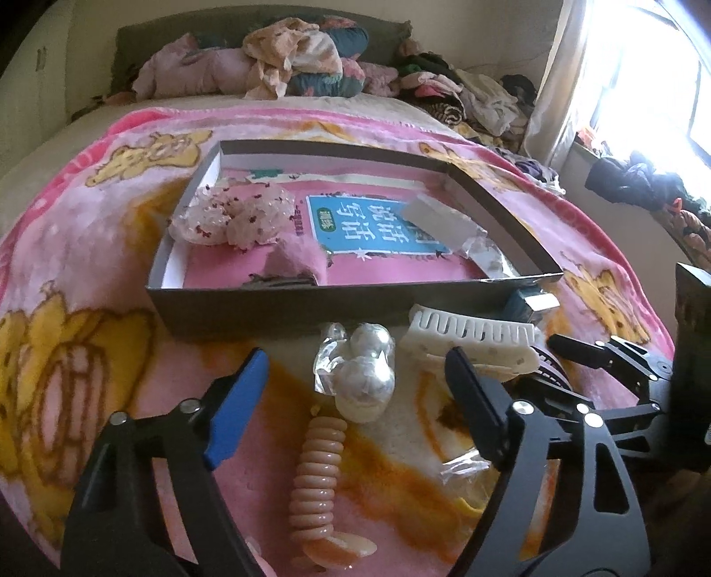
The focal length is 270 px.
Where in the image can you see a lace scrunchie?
(231, 218)

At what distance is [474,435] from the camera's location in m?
0.07

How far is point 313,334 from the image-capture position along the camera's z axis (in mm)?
148

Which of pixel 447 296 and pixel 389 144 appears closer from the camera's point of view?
pixel 447 296

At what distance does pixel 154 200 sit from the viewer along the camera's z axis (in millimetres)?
207

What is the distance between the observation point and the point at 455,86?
4.103 ft

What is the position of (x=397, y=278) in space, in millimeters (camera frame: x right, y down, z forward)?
(30, -2, 194)

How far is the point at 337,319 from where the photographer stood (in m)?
0.14

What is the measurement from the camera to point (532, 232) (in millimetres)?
312

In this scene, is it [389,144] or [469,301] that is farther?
[389,144]

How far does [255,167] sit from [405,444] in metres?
0.30

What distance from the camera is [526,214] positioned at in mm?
366

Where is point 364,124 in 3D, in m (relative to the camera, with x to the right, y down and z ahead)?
(0.021, -0.360, 0.551)

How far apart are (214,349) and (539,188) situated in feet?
2.01

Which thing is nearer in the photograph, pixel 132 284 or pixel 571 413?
pixel 571 413

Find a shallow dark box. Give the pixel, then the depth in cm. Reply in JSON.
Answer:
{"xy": [276, 306], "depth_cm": 12.4}

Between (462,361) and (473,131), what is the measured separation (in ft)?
5.61

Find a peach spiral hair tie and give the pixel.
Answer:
(318,471)

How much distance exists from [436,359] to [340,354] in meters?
0.05

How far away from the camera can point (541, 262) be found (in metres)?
0.21
